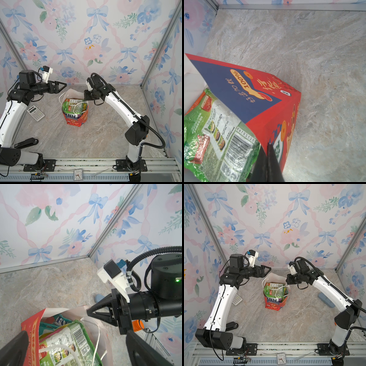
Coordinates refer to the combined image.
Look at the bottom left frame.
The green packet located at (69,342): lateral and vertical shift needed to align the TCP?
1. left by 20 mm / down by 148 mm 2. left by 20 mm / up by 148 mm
1
